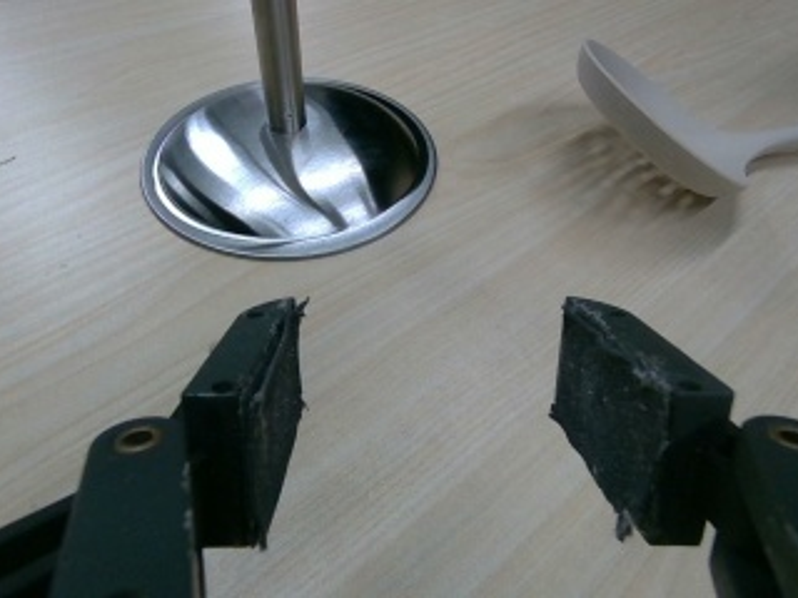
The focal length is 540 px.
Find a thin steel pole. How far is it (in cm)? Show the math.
Pixel: (278, 93)
Endpoints: (261, 68), (301, 64)
Span in pixels = √((301 − 261)² + (68 − 64)²) = 40 px
Actual span ≈ 1.7 cm
Distance = focal length × actual span ÷ span in pixels = 540 × 1.7 ÷ 40 = 22.9 cm
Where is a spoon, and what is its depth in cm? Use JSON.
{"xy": [674, 140], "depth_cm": 23.8}
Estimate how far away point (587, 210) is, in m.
0.257
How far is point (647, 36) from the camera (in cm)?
38.4
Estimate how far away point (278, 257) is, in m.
0.226
